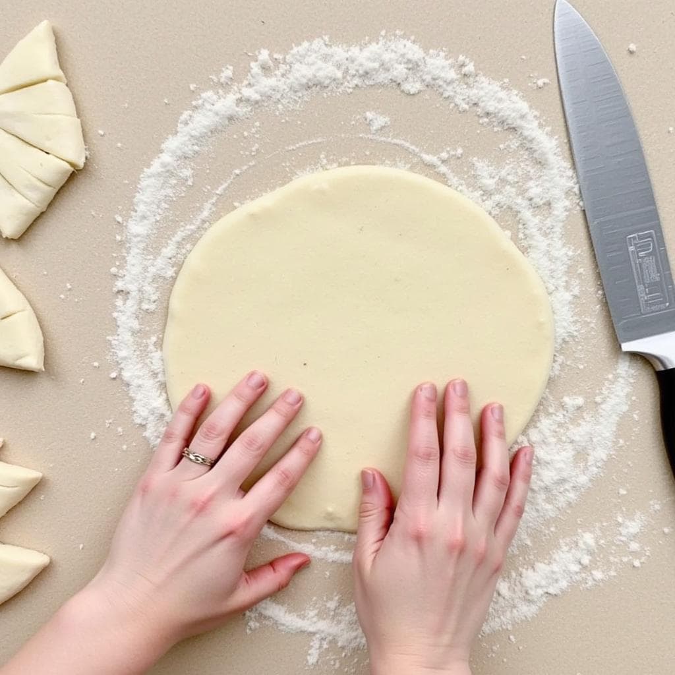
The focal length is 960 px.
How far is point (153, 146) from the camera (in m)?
0.670
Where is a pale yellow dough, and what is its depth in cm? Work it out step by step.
Position in the image: (358, 320)
Edges: (167, 331), (550, 309)
Apparent span = √((550 − 167)² + (331 − 309)²) = 384 px
Physical span ≈ 26.5 cm
Distance = focal length × physical span / apparent span = 960 × 26.5 / 384 = 66.2 cm
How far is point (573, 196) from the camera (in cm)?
66.3
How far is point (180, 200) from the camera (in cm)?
67.5
